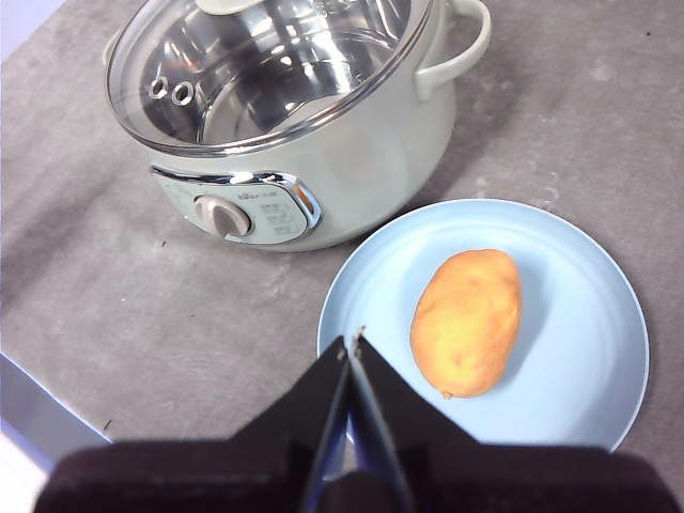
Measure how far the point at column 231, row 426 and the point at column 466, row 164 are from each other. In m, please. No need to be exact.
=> 0.27 m
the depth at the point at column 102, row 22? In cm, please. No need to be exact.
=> 69 cm
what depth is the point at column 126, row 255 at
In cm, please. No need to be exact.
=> 45 cm
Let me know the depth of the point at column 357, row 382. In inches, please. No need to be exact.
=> 4 in
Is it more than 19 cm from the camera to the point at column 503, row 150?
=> yes
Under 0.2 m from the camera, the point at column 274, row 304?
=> no
